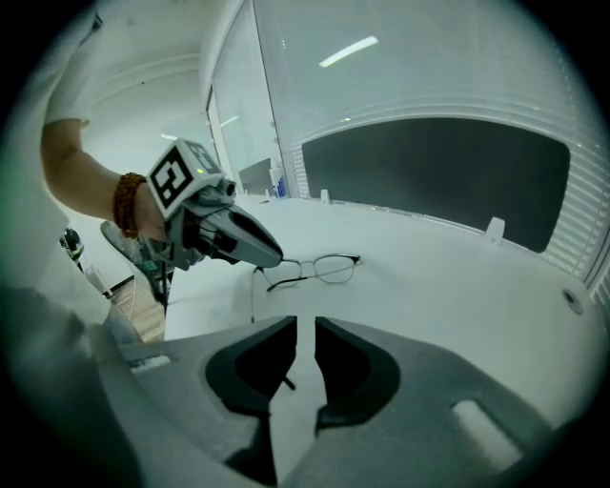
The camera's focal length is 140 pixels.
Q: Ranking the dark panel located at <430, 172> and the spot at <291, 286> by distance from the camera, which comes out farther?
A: The dark panel located at <430, 172>.
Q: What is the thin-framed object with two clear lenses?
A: It is a pair of glasses.
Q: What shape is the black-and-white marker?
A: Square
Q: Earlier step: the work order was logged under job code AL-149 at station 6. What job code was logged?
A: AL-149
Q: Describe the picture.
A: A fisheye view shows a person's hand with a beaded bracelet using a gripper device near a pair of glasses on a white table, with another gripper's black jaws in the foreground.
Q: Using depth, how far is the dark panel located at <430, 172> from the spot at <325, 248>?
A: Around 318 millimeters.
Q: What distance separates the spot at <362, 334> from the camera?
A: Around 70 millimeters.
